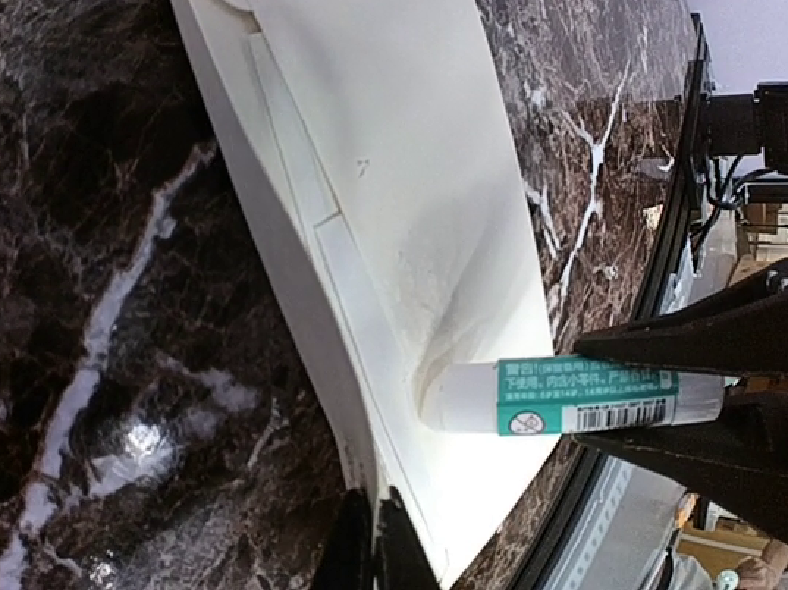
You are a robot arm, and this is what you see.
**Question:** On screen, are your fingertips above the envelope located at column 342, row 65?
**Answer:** No.

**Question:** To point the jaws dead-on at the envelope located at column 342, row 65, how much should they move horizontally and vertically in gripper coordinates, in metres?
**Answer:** Left 0.008 metres / up 0.078 metres.

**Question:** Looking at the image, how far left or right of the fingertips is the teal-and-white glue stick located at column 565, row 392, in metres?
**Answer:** Right 0.052 metres.

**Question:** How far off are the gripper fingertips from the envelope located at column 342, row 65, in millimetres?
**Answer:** 102 millimetres.

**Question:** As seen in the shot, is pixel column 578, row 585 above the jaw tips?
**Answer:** No.

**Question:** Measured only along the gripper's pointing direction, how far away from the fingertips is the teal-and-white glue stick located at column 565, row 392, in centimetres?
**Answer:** 3.3 centimetres.

